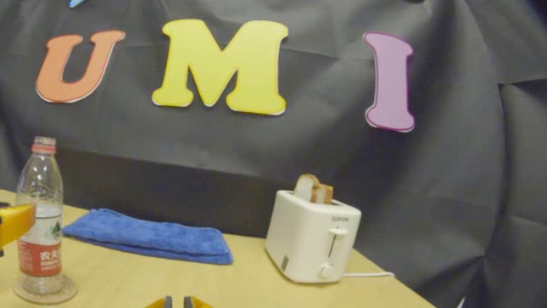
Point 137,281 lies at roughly 0.340 metres from the camera.
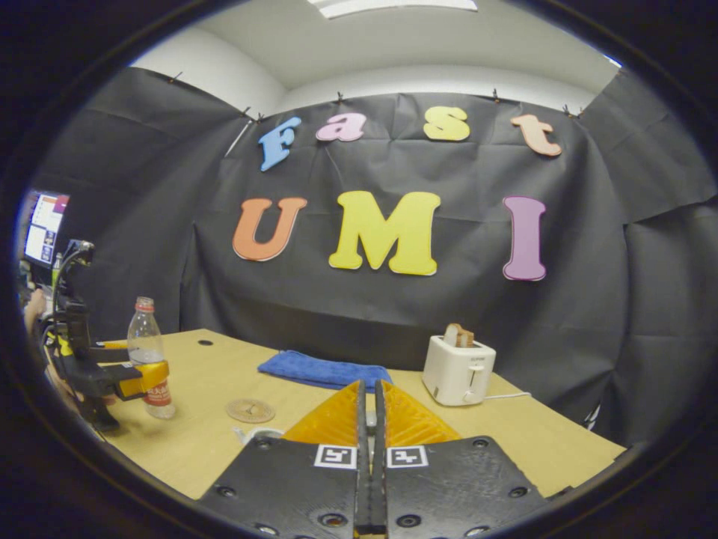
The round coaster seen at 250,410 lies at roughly 0.350 metres from the camera.
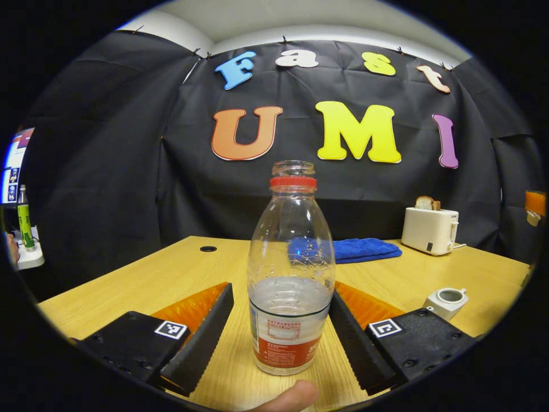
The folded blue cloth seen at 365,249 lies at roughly 0.436 metres from the camera.
